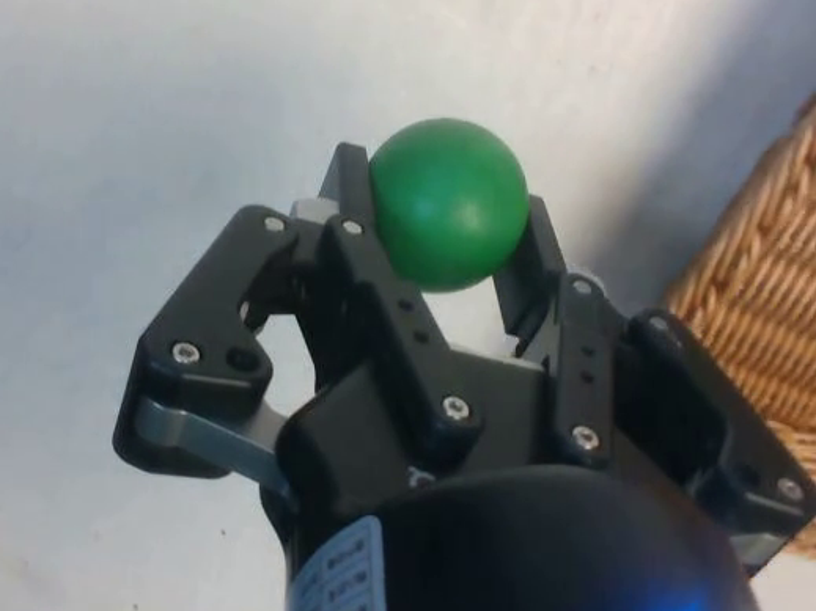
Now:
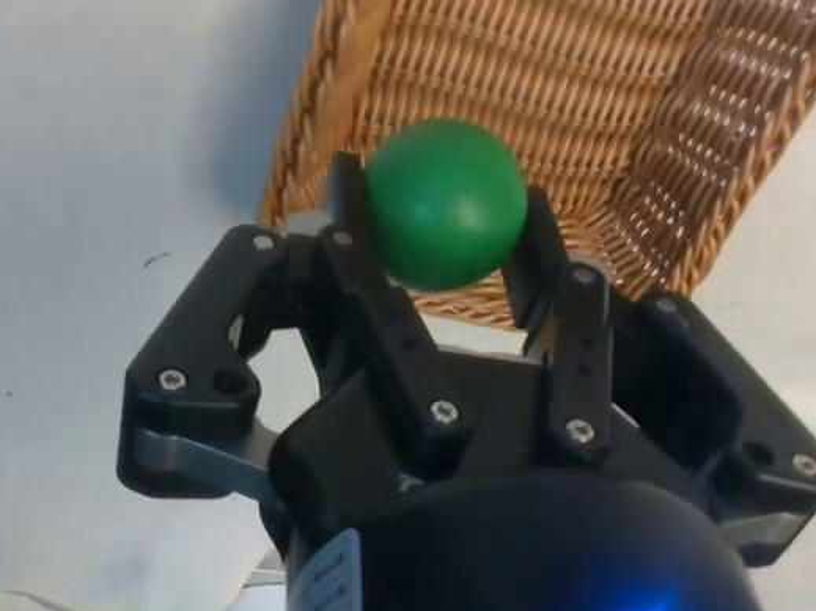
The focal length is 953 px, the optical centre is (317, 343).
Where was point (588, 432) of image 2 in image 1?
moved
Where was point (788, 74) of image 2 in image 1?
out of view
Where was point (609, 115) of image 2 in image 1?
out of view
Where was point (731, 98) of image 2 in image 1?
out of view
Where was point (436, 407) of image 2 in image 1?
moved
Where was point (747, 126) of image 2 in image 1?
out of view
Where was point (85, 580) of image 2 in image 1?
out of view
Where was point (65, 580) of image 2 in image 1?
out of view
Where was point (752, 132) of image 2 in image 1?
out of view
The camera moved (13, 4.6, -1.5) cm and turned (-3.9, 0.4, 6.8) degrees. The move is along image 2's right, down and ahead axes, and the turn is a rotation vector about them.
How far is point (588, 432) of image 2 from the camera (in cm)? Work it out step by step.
Same point in image 1: it moved, so can't triangulate
Estimated depth ≈ 14.3 cm
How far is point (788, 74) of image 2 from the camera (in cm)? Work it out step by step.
Same point in image 1: out of view, so can't triangulate
Estimated depth ≈ 36.4 cm
